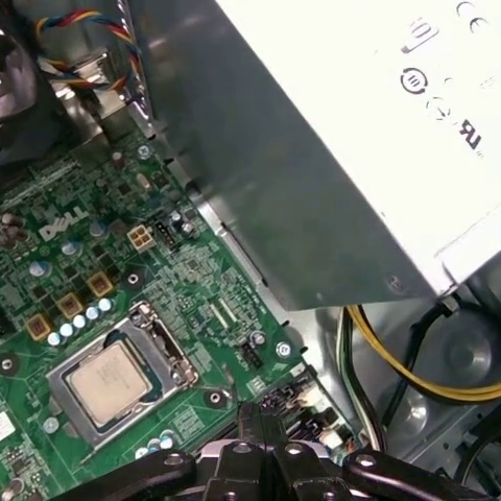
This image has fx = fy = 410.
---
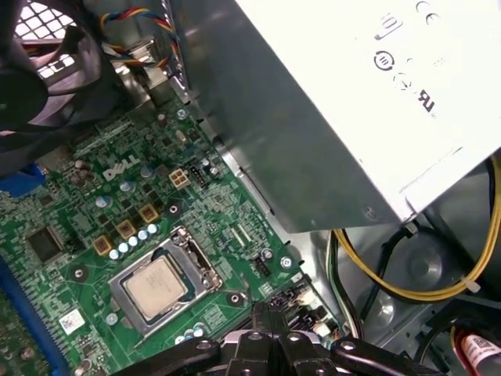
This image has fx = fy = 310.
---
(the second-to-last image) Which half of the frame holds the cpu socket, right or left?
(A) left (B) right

A

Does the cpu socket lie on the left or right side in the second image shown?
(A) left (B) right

A

